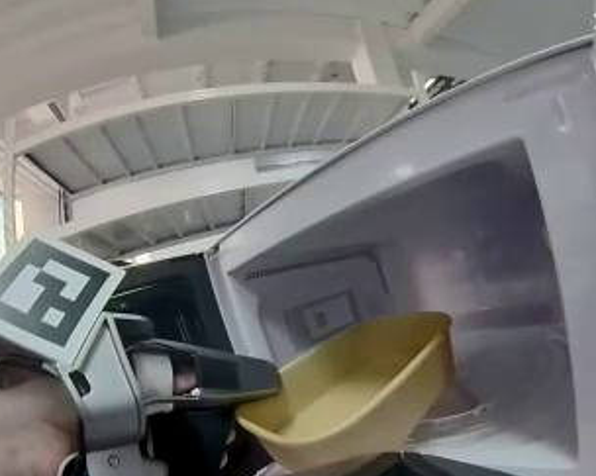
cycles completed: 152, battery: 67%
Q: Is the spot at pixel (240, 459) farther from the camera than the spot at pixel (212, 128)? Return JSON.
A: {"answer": false}
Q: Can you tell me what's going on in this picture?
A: A gripper is holding a yellow dish at the opening of a white microwave.
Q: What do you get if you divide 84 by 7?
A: 12
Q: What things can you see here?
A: A microwave, a yellow dish, a gripper, a square marker and a hand.
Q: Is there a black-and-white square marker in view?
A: Yes, on the left.
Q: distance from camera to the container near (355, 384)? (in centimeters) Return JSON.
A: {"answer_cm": 23.0}
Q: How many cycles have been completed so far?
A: 152 cycles have been completed.
